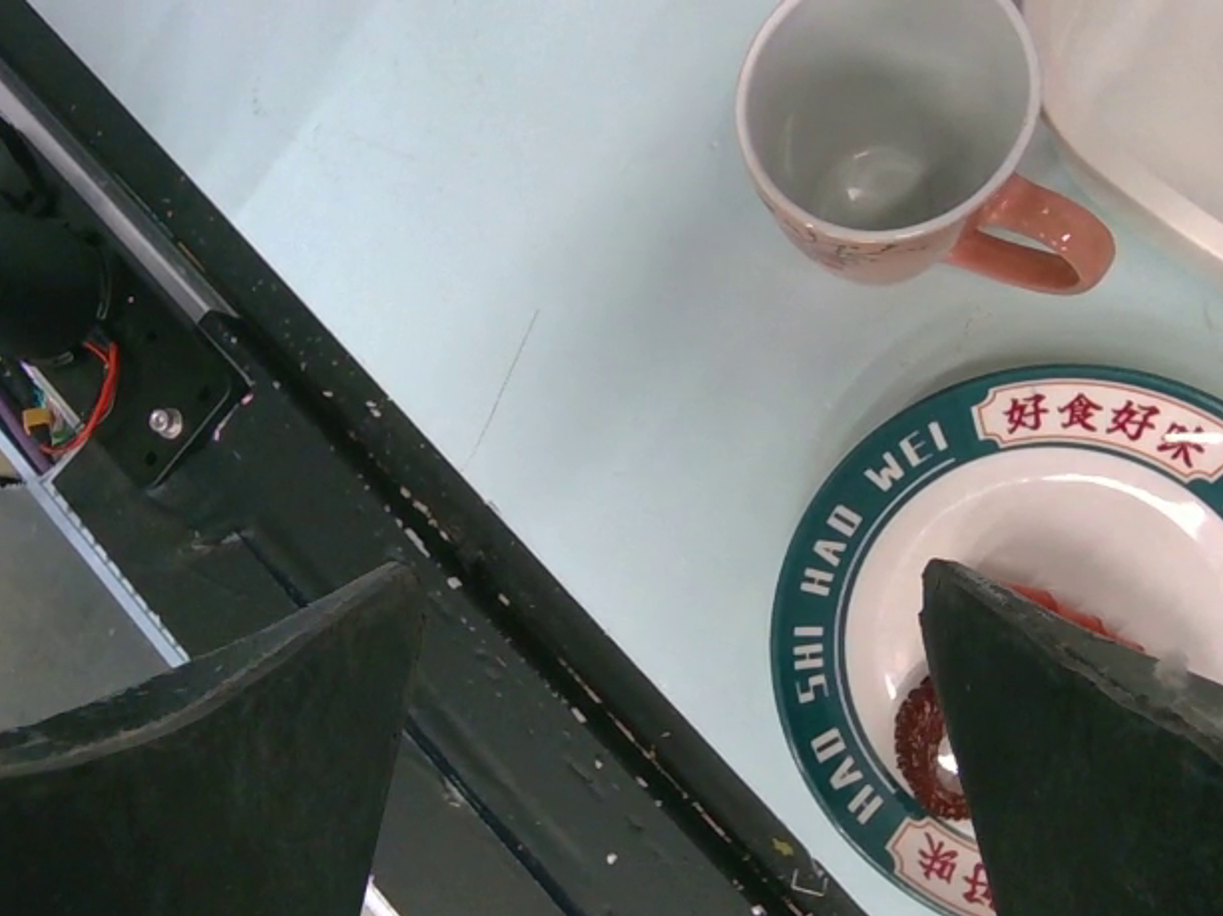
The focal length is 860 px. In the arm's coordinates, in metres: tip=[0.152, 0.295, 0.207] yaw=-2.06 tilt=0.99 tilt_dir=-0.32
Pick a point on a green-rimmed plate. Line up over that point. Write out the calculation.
Green-rimmed plate: pixel (817, 598)
Going straight down, the gripper lands at: (782, 564)
Gap right in the image ≈ 0.012 m
Gap up in the image ≈ -0.012 m
Image right, in the arm's axes = (cos(yaw), sin(yaw)) = (cos(-2.06), sin(-2.06)) = (-0.470, -0.883)
Image up, in the arm's axes = (-sin(yaw), cos(yaw)) = (0.883, -0.470)
Move = gap right · image right + gap up · image up = 0.012 · (-0.470, -0.883) + (-0.012) · (0.883, -0.470) = (-0.016, -0.005) m
Target = tip + move = (0.152, 0.295) + (-0.016, -0.005) = (0.136, 0.290) m
Length of the move = √((-0.016)² + (-0.005)²) = 0.017 m
Already lined up (within 0.02 m)? 0.017 < 0.02, so yes
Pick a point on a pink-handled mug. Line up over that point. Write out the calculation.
Pink-handled mug: pixel (887, 120)
Going straight down, the gripper lands at: (782, 564)
Gap right in the image ≈ 0.039 m
Gap up in the image ≈ 0.156 m
Image right, in the arm's axes = (cos(yaw), sin(yaw)) = (cos(-2.06), sin(-2.06)) = (-0.470, -0.883)
Image up, in the arm's axes = (-sin(yaw), cos(yaw)) = (0.883, -0.470)
Move = gap right · image right + gap up · image up = 0.039 · (-0.470, -0.883) + 0.156 · (0.883, -0.470) = (0.119, -0.108) m
Target = tip + move = (0.152, 0.295) + (0.119, -0.108) = (0.271, 0.187) m
Length of the move = √(0.119² + (-0.108)²) = 0.161 m
Already lined up (within 0.02 m)? 0.161 ≥ 0.02, so no
